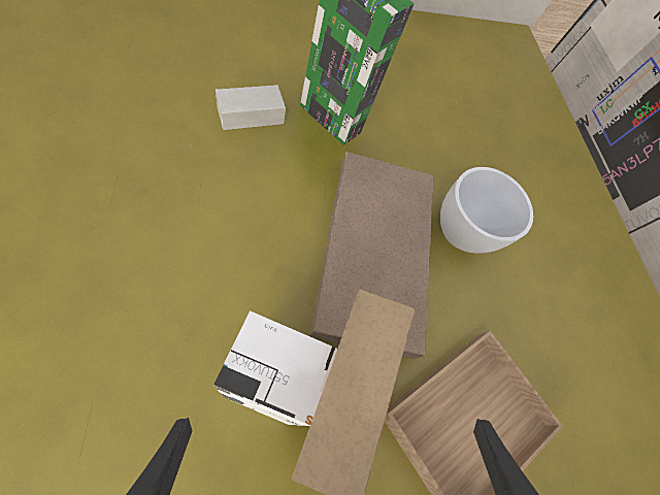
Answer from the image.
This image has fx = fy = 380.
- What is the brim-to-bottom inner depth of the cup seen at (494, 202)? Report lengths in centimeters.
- 5.4 centimeters
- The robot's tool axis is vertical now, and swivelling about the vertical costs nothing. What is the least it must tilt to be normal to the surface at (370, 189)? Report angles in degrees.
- 0 deg
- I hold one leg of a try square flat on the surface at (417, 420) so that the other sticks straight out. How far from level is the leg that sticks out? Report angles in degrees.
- 90 deg
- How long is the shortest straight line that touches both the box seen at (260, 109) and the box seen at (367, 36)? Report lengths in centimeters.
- 2.6 centimeters
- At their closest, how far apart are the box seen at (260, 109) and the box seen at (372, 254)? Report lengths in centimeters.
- 7.9 centimeters
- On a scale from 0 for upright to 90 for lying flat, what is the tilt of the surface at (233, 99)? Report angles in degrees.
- 90 deg
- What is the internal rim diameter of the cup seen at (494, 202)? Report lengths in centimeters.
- 7.4 centimeters
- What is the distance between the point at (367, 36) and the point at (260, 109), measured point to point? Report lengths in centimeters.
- 13.1 centimeters
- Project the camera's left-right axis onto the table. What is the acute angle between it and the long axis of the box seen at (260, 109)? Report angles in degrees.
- 18 deg
